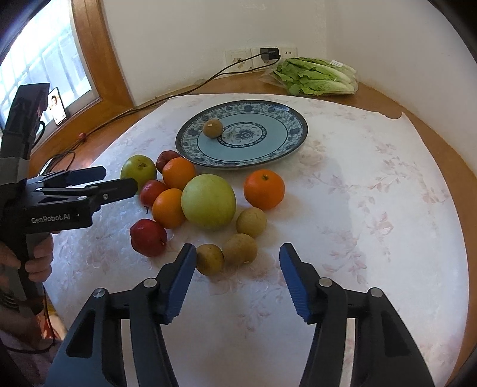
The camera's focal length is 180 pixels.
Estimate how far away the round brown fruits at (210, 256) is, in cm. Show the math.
Real size ≈ 2.3 cm
Opposite edges: (210, 243), (210, 275)
Size in the image = 275 - 243 = 32 px
Distance from the camera = focal length × real size / size in the image = 180 × 2.3 / 32 = 12.9 cm
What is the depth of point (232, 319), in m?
0.110
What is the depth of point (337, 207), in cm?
15.6
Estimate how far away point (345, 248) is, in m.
0.130
